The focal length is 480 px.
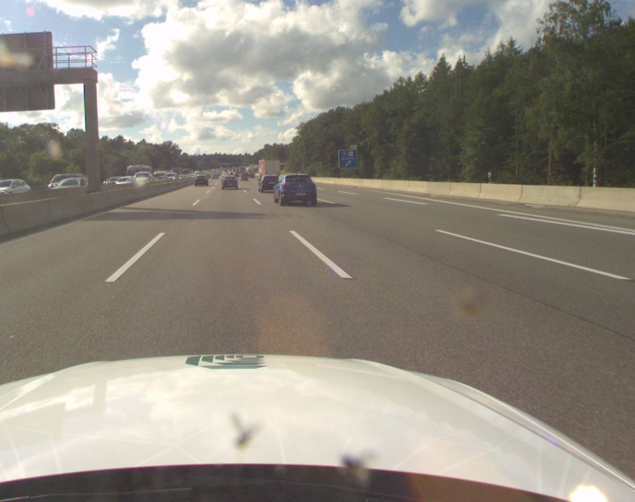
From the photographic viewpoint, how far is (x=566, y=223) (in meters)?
15.0

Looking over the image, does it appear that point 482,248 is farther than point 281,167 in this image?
No

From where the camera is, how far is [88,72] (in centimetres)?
2192

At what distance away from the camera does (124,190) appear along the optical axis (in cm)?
2728

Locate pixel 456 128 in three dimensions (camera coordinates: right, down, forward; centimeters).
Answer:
(2192, -2001, 8290)

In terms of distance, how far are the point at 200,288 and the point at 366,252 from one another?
4065 mm

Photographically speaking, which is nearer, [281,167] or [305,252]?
[305,252]

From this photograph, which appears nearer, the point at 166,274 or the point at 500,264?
the point at 166,274

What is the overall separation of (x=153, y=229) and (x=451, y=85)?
77411 millimetres

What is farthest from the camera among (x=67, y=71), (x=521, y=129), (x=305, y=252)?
(x=521, y=129)

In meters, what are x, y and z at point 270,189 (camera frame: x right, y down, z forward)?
(-3.99, -4.86, 38.52)

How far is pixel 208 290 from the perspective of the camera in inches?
253

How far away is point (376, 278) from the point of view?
741 cm

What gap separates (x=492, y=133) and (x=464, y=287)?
239ft

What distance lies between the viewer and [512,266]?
846cm

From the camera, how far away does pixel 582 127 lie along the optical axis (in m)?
52.8

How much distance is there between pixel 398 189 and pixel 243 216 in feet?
77.4

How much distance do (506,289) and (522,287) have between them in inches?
11.9

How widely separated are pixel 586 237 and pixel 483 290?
6.42 m

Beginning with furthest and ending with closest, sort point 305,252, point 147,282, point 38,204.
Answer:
point 38,204
point 305,252
point 147,282

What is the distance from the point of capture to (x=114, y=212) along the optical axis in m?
19.8

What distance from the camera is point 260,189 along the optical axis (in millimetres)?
41680

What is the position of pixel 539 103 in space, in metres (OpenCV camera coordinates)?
(23.70, -16.35, 57.07)
